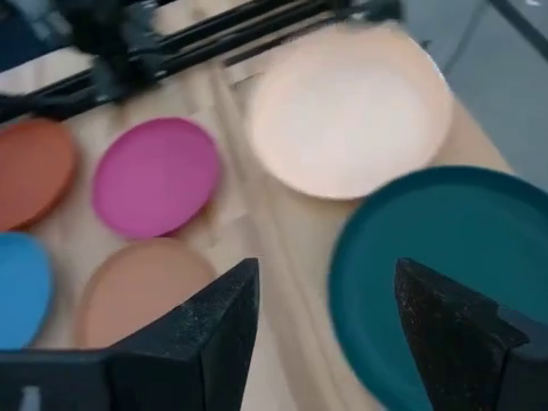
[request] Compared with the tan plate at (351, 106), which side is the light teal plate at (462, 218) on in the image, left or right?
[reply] Right
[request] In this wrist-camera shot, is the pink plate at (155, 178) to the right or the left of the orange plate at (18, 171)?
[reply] Right
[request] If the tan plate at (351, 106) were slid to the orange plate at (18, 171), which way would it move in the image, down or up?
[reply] Down
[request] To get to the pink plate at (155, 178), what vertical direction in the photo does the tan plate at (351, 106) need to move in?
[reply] Down
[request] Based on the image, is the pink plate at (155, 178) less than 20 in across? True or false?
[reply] True
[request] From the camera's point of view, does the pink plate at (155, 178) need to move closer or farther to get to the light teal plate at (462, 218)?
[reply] Closer
